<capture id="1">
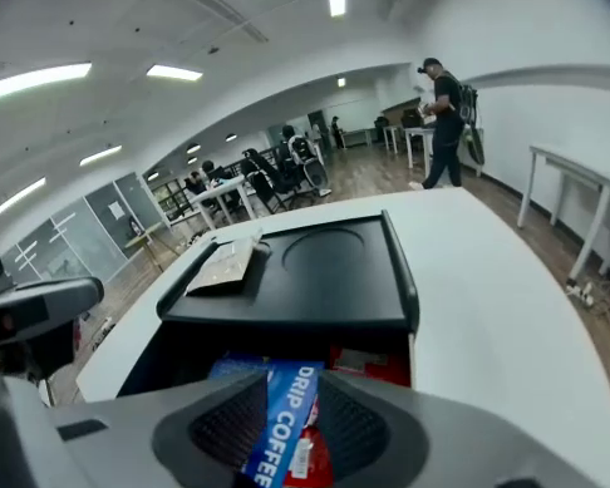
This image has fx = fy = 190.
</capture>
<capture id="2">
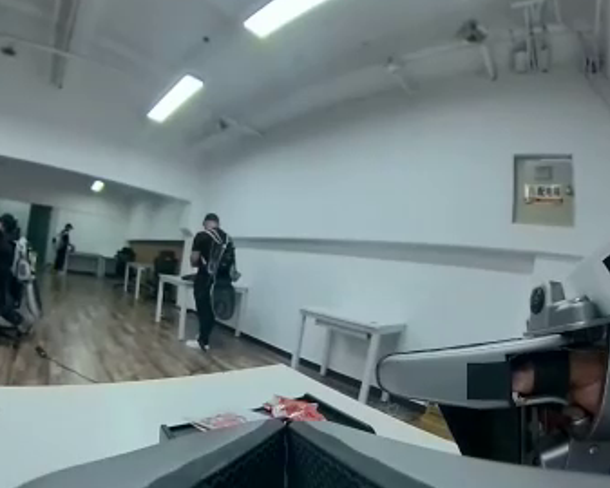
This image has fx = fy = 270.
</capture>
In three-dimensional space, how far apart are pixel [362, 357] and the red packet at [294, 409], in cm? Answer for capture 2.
239.5cm

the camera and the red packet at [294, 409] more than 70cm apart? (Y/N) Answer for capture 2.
N

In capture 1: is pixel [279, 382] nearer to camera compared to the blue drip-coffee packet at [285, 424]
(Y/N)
N

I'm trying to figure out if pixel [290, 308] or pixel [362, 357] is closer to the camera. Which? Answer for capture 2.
pixel [362, 357]

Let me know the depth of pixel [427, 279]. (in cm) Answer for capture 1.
20.2cm

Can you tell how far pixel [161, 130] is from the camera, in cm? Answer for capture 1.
376.5cm

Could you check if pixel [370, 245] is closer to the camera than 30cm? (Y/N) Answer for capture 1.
Y

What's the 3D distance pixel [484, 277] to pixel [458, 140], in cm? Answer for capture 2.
118.8cm

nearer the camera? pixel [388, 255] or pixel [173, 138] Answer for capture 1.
pixel [388, 255]

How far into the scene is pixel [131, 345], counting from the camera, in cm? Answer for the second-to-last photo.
23.6cm

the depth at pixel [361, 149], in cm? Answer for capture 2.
285.3cm

